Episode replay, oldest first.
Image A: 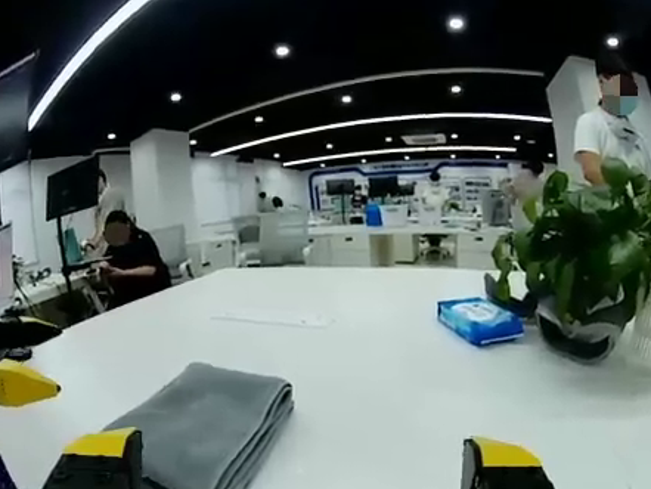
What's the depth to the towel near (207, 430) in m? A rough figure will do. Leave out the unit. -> 0.24
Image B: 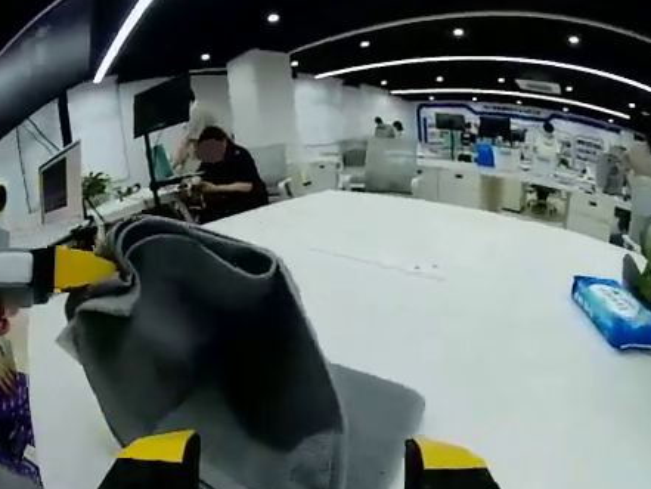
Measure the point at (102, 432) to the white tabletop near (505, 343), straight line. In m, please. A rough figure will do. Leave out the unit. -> 0.44
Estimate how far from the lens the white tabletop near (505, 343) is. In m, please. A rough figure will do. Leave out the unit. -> 0.31
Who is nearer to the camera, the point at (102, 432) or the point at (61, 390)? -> point at (102, 432)
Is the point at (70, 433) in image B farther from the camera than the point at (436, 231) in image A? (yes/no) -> No
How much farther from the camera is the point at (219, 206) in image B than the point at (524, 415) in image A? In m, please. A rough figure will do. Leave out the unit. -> 1.89
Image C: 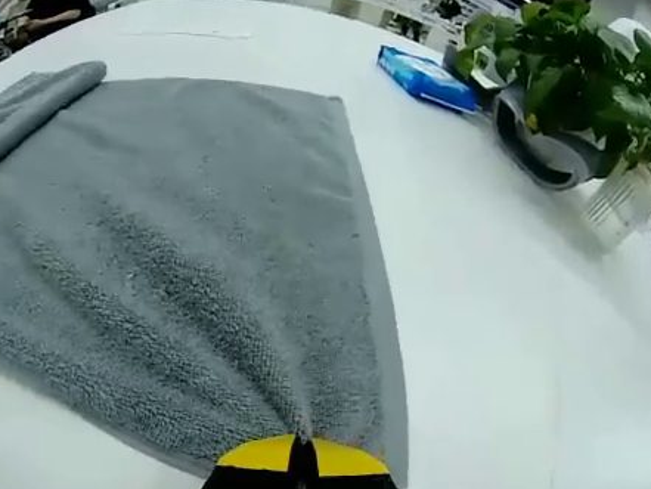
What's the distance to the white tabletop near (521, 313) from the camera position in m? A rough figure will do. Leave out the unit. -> 0.19
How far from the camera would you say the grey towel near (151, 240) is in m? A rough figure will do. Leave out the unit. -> 0.14
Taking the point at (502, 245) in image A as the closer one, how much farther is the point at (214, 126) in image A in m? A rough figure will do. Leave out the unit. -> 4.27
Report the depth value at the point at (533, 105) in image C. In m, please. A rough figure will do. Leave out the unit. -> 0.29
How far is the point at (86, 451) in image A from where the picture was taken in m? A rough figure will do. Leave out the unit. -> 0.06
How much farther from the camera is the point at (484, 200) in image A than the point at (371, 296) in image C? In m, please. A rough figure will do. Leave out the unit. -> 3.07
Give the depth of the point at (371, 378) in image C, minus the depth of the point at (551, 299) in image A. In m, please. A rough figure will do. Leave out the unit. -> -0.27
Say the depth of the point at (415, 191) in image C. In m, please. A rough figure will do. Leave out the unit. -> 0.23
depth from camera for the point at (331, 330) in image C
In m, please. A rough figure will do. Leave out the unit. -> 0.14
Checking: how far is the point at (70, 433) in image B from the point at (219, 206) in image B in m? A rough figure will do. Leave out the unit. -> 2.09
